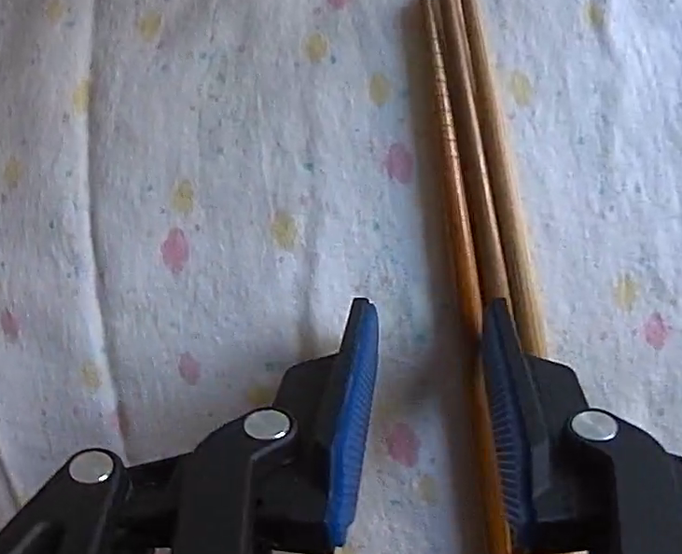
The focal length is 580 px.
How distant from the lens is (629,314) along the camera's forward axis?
0.449ft

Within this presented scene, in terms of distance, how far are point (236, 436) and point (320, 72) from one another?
3.86 inches

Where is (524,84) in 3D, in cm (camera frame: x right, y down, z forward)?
(4.7, -5.0, 13.8)

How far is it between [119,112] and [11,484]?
11.9cm

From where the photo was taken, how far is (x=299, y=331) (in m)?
0.143

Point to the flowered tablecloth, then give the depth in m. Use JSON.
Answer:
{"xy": [152, 34], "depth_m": 0.145}

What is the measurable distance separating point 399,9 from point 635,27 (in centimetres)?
6.8

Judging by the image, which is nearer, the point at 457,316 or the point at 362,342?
the point at 362,342

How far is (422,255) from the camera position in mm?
141

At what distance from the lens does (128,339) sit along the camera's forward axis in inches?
5.78

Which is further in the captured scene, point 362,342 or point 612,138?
point 612,138

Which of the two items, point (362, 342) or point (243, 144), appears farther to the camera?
point (243, 144)

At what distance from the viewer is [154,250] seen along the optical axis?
0.146 m

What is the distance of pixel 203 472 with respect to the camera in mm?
72

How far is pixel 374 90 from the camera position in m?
0.141

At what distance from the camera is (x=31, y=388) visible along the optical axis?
0.491ft

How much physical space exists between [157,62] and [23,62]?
0.158 feet

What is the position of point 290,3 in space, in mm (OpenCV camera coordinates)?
(-15, -73, 142)
